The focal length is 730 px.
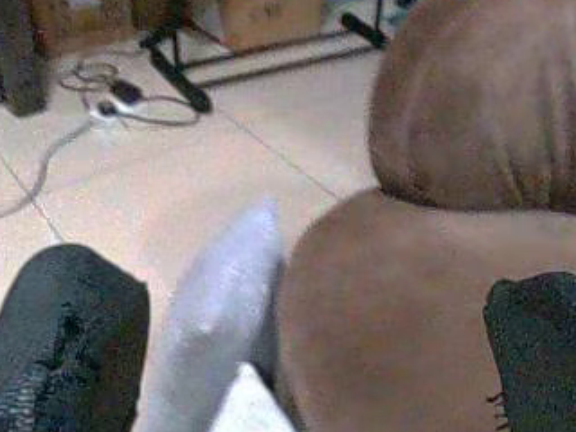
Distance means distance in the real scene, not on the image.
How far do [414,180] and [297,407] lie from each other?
33.9cm

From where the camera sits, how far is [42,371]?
0.068m

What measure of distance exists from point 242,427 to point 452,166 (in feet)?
1.332

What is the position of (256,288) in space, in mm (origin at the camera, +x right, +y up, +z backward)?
(-35, -83, -824)

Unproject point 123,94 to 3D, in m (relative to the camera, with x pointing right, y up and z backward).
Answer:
(-0.414, 0.304, -1.830)

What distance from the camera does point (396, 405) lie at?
650 mm

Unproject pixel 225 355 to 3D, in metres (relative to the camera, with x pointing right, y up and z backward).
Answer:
(-0.066, -0.150, -0.779)

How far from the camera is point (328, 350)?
718 mm

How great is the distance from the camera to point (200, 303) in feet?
2.594

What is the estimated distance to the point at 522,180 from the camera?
0.907 m

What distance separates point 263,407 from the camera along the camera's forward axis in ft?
2.314

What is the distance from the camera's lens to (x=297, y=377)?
71.5cm

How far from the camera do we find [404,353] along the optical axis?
69.6cm

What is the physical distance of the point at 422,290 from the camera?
0.763m
